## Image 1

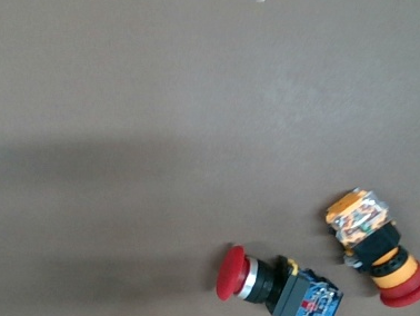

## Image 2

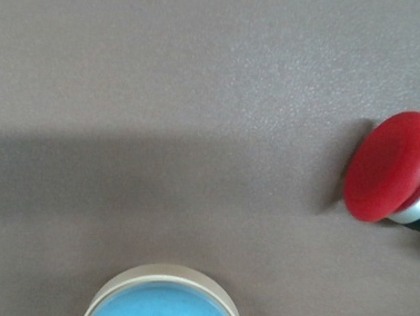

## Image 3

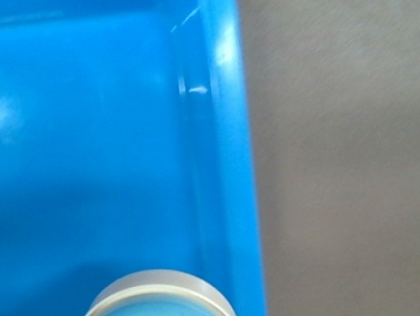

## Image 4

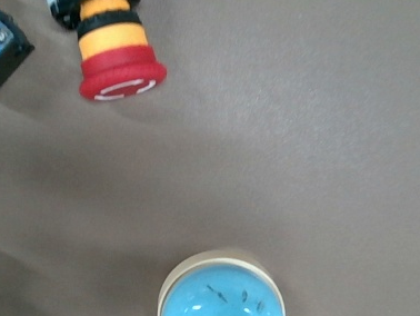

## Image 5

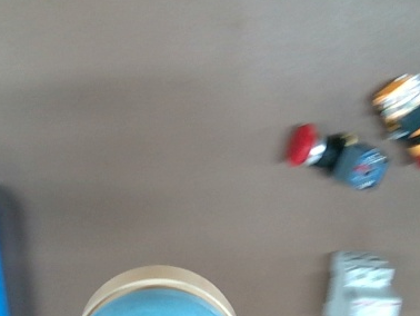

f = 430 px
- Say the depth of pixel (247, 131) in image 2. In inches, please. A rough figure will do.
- 6 inches
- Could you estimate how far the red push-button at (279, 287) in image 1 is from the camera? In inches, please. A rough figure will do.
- 11 inches
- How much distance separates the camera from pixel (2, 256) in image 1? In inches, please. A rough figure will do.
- 12 inches
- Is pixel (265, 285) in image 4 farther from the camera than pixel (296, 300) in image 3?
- No
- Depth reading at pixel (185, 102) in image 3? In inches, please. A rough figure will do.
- 8 inches
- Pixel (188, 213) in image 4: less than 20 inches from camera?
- Yes
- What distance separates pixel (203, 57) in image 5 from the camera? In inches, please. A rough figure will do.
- 15 inches
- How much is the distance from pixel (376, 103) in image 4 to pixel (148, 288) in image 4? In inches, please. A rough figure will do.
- 6 inches
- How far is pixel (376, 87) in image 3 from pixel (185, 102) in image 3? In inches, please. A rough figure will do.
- 4 inches
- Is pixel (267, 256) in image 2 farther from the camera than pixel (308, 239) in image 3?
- No
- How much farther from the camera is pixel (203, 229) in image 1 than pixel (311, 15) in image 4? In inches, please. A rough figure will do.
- 4 inches
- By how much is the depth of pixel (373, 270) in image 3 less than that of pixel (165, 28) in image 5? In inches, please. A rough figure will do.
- 6 inches
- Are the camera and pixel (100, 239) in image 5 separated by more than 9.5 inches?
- Yes
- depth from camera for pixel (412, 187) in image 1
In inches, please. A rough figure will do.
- 12 inches
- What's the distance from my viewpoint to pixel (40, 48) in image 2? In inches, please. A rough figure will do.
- 6 inches
